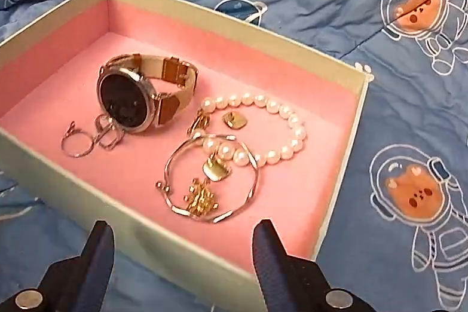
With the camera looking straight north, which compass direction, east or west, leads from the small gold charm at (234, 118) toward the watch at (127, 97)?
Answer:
west
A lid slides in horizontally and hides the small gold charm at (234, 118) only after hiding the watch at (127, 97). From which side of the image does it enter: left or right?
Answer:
left
